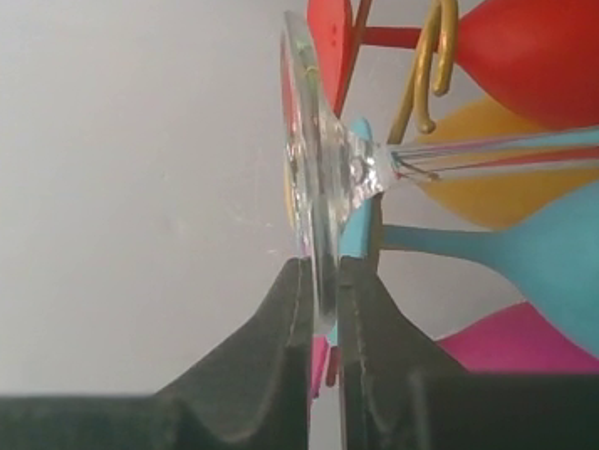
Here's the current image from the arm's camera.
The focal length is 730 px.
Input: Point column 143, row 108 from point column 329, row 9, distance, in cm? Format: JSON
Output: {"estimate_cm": 26.1}
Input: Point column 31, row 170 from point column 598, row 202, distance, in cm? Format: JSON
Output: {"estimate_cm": 40.1}
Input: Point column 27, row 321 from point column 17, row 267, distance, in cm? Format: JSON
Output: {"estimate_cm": 3.9}
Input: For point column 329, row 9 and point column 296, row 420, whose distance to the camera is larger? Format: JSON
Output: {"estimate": "point column 329, row 9"}
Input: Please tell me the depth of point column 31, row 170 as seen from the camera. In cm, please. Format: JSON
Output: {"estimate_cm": 51.4}
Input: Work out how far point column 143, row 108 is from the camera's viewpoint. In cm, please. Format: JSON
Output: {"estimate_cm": 51.3}
